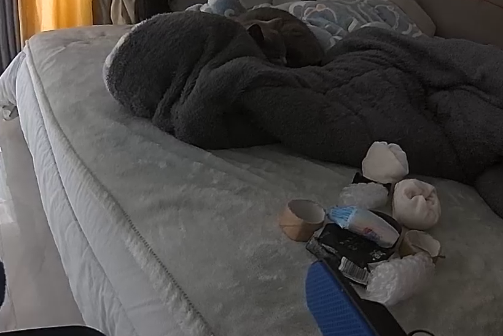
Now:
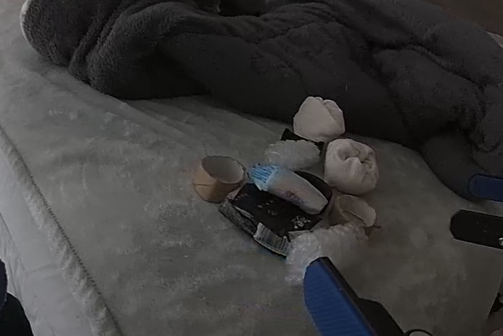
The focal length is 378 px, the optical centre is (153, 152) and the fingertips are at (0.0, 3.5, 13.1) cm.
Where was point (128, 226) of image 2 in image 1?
[225, 264]
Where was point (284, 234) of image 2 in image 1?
[364, 266]
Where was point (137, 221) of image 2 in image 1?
[233, 260]
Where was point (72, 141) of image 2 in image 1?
[165, 189]
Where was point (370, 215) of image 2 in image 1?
[435, 247]
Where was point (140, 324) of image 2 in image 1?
out of view
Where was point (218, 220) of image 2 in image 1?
[305, 256]
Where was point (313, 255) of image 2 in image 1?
[390, 281]
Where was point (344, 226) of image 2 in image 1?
[415, 256]
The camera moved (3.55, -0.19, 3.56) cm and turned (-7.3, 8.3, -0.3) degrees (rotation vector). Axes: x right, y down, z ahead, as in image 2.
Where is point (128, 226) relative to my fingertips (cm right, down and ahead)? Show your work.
Match in image 1: (225, 264)
Lens distortion: too large to triangulate
Depth ≈ 28.9 cm
Right of the camera = (x − centre x) × depth / focal length = (128 − 153) × 28.9 / 378 = -1.9 cm
Down from the camera = (y − centre y) × depth / focal length = (226 − 152) × 28.9 / 378 = 5.7 cm
Offset = (right, down, depth) − fingertips = (-1.9, 5.7, 28.9) − (0.0, 3.5, 13.1) = (-1.9, 2.2, 15.8) cm
Between the fingers? no
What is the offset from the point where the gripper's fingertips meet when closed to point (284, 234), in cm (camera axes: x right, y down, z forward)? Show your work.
Match in image 1: (364, 266)
Lens distortion: too large to triangulate
Depth ≈ 26.4 cm
Right of the camera ≈ 9.7 cm
Down from the camera ≈ 6.1 cm
Offset = (right, down, depth) − fingertips = (9.7, 6.1, 26.4) − (0.0, 3.5, 13.1) = (9.7, 2.6, 13.3) cm
Between the fingers? no
